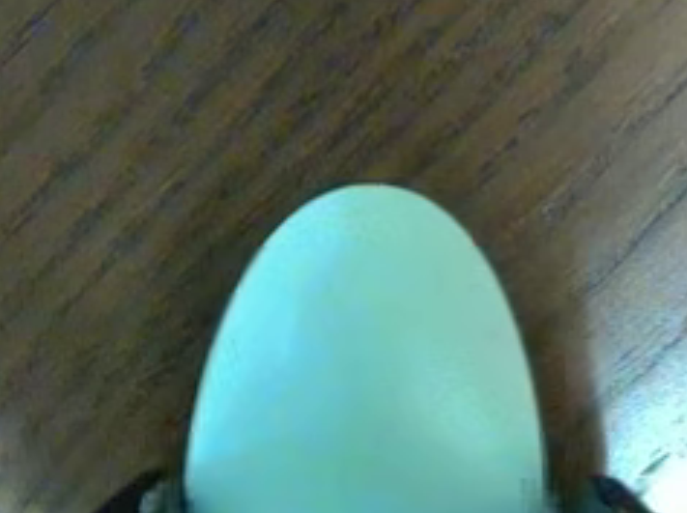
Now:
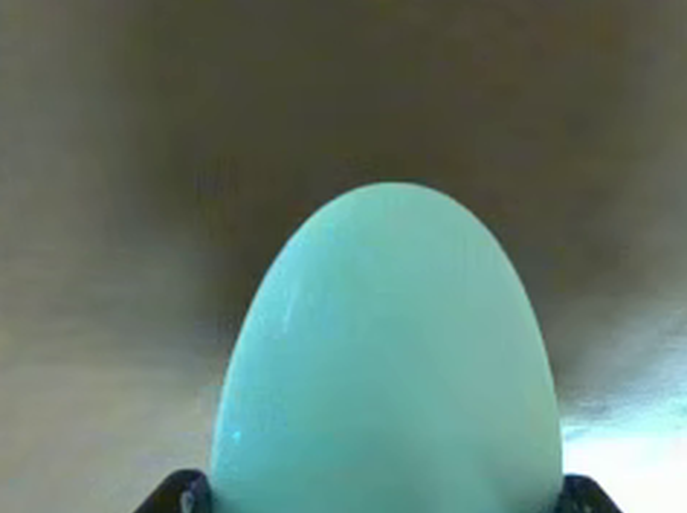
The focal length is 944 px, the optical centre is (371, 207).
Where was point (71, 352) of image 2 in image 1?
out of view
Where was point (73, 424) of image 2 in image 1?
out of view
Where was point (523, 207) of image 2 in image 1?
[221, 199]
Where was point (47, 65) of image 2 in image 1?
out of view
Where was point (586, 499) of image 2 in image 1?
on the gripper
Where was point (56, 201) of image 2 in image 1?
out of view
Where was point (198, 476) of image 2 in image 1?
on the gripper
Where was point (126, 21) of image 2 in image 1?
out of view
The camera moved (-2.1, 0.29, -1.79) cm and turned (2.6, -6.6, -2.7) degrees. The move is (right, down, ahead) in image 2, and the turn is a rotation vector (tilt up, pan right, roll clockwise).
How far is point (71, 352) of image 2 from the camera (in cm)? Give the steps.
Same point in image 1: out of view, so can't triangulate
Depth ≈ 11.9 cm
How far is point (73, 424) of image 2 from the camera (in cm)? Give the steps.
Same point in image 1: out of view, so can't triangulate
Depth ≈ 12.1 cm
